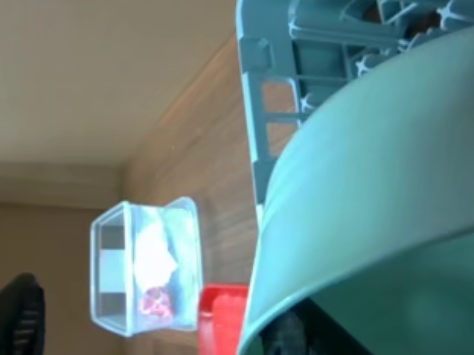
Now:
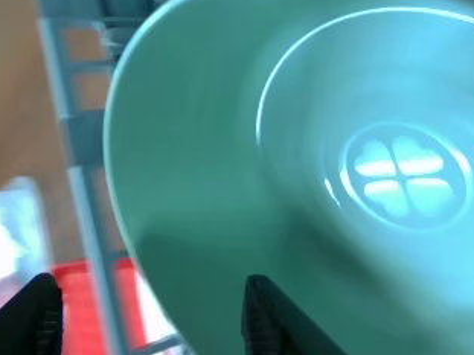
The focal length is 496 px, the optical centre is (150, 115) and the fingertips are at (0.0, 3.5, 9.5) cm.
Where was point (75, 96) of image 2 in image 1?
[265, 142]
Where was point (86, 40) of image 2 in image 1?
[280, 94]
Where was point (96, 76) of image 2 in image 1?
[285, 126]
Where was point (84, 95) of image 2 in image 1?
[272, 141]
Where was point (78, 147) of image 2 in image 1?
[262, 187]
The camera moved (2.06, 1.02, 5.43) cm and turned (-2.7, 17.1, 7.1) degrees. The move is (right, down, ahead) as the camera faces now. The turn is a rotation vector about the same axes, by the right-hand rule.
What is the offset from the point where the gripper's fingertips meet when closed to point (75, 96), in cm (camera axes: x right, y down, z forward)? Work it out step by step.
Match in image 1: (265, 142)
Lens distortion: small
Corrected for the turn = (265, 142) rotated by (2.7, -17.1, -7.1) degrees = (116, 113)
Disparity in x = 116 - 75 = 41 px
Pixels from centre = 116 - 150 = -34 px
Depth = (focal length * move right - pixels from centre * move ahead) / disparity = (496 * 2.06 - (-34) * 5.43) / 41 = (1021.76 - (-184.62)) / 41 = 1206.38 / 41 = 29.4 cm
Right of the camera = (x - centre x) * depth / focal length = (75 - 150) * 29.4 / 496 = -4.4 cm
Down from the camera = (y - centre y) * depth / focal length = (96 - 115) * 29.4 / 496 = -1.1 cm
Offset = (right, down, depth) - fingertips = (-4.4, -1.1, 29.4) - (0.0, 3.5, 9.5) = (-4.4, -4.6, 19.9) cm
Between the fingers? no
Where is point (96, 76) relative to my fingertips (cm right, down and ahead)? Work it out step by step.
Match in image 1: (285, 126)
Lens distortion: small
Corrected for the turn = (285, 126) rotated by (2.7, -17.1, -7.1) degrees = (133, 95)
Disparity in x = 133 - 96 = 37 px
Pixels from centre = 133 - 150 = -17 px
Depth = (focal length * move right - pixels from centre * move ahead) / disparity = (496 * 2.06 - (-17) * 5.43) / 37 = (1021.76 - (-92.31)) / 37 = 1114.07 / 37 = 30.1 cm
Right of the camera = (x - centre x) * depth / focal length = (96 - 150) * 30.1 / 496 = -3.3 cm
Down from the camera = (y - centre y) * depth / focal length = (76 - 115) * 30.1 / 496 = -2.4 cm
Offset = (right, down, depth) - fingertips = (-3.3, -2.4, 30.1) - (0.0, 3.5, 9.5) = (-3.3, -5.9, 20.6) cm
Between the fingers? no
